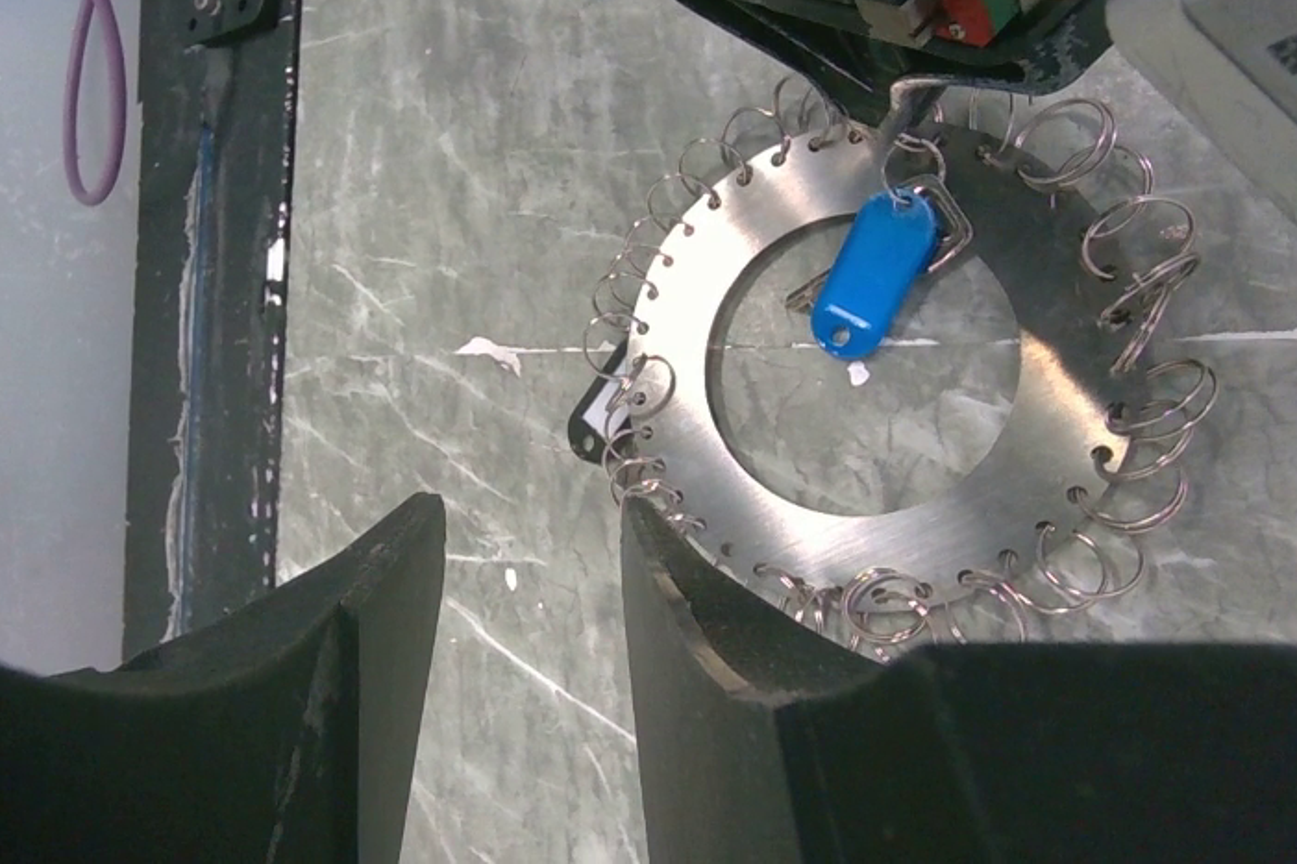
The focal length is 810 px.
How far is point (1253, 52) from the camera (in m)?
0.06
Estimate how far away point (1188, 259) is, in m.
0.19
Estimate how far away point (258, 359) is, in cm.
38.0
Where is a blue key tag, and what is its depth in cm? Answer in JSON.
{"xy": [894, 234], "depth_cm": 21.8}
